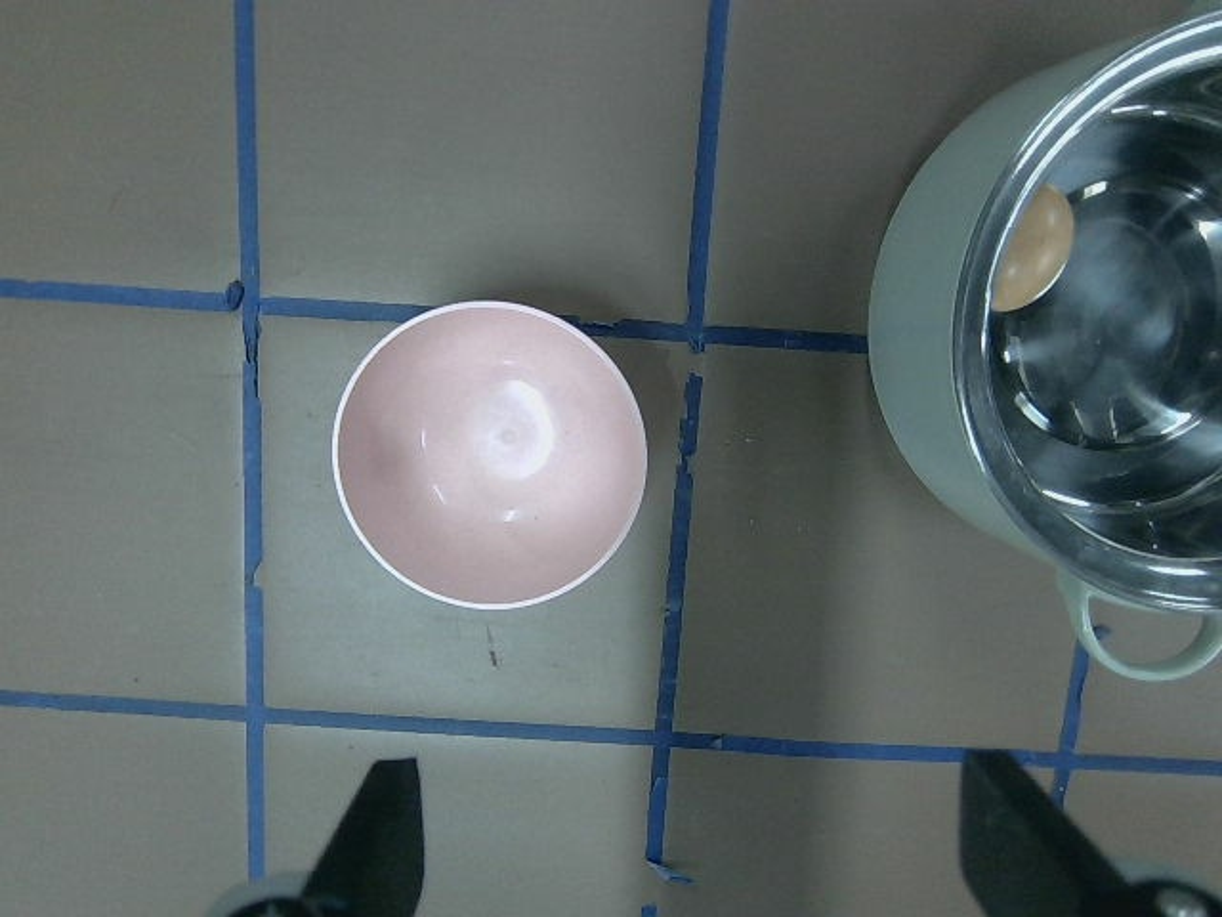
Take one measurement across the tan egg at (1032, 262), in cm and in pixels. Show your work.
True size ≈ 5.6 cm
Edge pixels: (1010, 311), (1064, 195)
Size in the image = √((1064 − 1010)² + (311 − 195)²) = 128 px
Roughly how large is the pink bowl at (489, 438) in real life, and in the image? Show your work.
True size ≈ 14.8 cm
Edge pixels: (333, 455), (646, 455)
Size in the image = 646 − 333 = 313 px
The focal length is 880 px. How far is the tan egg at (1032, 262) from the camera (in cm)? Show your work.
Depth = focal length × true size / size in the image = 880 × 5.6 / 128 = 38.5 cm
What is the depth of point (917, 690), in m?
0.515
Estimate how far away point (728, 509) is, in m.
0.494
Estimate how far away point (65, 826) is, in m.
0.532
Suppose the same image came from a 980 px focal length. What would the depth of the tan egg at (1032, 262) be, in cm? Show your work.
Depth = focal length × true size / size in the image = 980 × 5.6 / 128 = 42.9 cm
